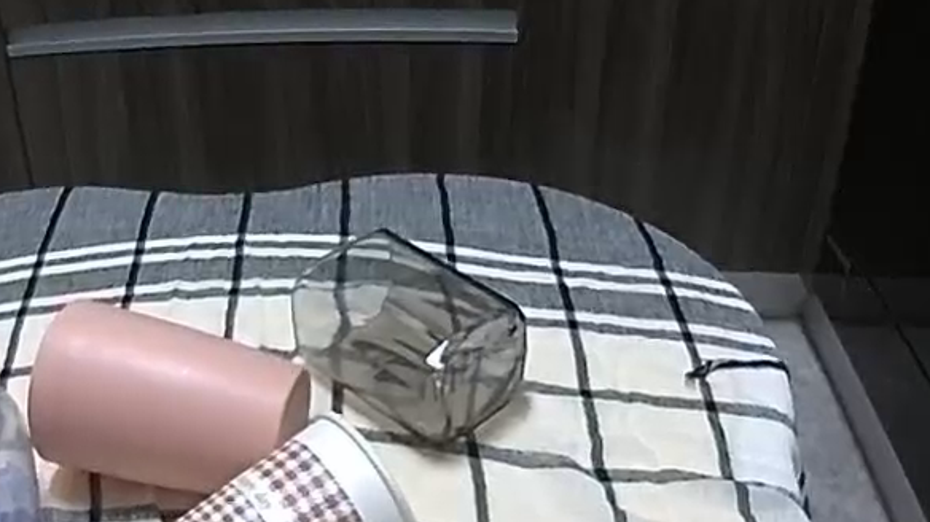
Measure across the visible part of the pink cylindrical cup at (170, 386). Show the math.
Real size ≈ 6.7 cm
Endpoints: (146, 485), (186, 327)
Apparent size = sqrt((186 - 146)^2 + (485 - 327)^2) = 163 px
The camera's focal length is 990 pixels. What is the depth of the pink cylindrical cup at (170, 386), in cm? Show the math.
Depth = focal length * real size / apparent size = 990 * 6.7 / 163 = 40.7 cm
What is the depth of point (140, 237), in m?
0.586
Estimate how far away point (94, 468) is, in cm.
40.1
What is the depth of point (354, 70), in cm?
108.4
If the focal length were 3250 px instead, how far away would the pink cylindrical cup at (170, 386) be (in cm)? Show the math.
Depth = focal length * real size / apparent size = 3250 * 6.7 / 163 = 133.6 cm
